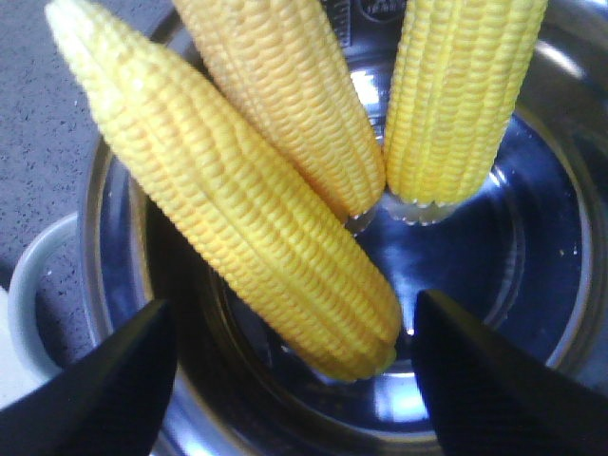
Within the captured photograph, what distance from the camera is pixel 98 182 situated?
178mm

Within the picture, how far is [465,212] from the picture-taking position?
266 mm

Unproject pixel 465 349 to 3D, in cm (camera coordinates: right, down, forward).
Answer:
(3.2, 2.7, 8.9)

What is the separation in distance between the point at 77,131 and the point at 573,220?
12.37 inches

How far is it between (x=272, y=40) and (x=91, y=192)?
0.285 ft

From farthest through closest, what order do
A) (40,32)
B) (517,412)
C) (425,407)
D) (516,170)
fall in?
1. (40,32)
2. (516,170)
3. (425,407)
4. (517,412)

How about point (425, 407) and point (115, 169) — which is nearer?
point (425, 407)

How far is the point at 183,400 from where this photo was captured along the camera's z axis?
15.8 centimetres

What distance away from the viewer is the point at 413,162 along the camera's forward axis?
0.701 ft

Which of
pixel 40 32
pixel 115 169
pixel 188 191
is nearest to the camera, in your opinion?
pixel 188 191

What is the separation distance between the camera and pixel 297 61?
0.172 m

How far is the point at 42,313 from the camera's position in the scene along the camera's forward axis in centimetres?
29.8

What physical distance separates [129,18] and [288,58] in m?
0.237

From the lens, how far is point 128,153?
0.159 meters

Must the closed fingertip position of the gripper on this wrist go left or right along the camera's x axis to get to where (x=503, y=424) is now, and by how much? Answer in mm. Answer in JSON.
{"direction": "right", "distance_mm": 31}

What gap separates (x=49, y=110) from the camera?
340mm

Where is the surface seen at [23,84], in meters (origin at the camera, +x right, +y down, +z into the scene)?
(-0.201, -0.091, 0.348)

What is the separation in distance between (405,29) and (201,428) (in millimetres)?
168

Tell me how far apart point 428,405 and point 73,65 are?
0.470ft

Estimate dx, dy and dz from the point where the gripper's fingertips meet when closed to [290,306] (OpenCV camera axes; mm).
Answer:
(-2, 8, 61)

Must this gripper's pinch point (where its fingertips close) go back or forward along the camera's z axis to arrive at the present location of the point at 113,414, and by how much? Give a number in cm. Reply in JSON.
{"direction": "back", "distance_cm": 4.6}

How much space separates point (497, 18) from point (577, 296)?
141 millimetres

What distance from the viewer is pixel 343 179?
0.674 ft

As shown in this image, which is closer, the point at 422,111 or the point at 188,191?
the point at 188,191

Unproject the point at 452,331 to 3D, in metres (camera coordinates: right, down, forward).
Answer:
(0.032, 0.025, 0.096)

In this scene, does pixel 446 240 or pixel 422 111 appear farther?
pixel 446 240

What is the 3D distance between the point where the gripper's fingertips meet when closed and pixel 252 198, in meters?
0.059
